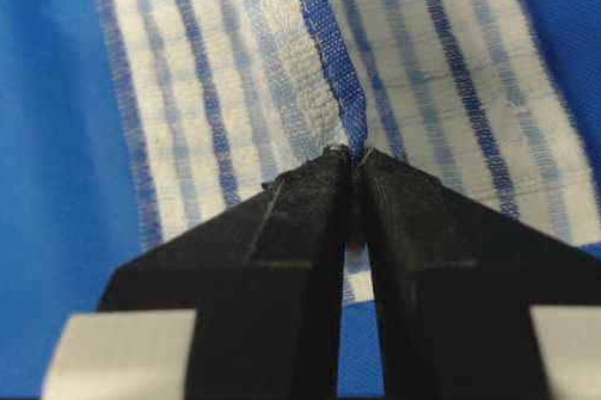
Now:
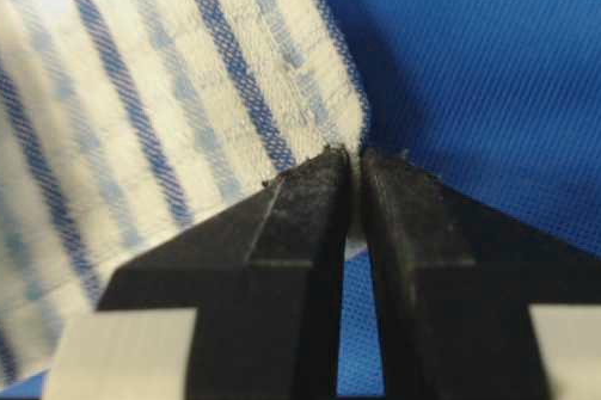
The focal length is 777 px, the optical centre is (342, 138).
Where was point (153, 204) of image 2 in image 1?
hidden
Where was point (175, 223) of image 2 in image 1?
hidden
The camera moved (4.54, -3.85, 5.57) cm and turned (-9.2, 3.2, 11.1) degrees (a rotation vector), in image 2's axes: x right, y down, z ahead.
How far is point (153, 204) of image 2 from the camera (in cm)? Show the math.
Same point in image 1: hidden, so can't triangulate
Depth ~ 18.0 cm
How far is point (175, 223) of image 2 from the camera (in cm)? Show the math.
Same point in image 1: hidden, so can't triangulate
Depth ~ 17.9 cm
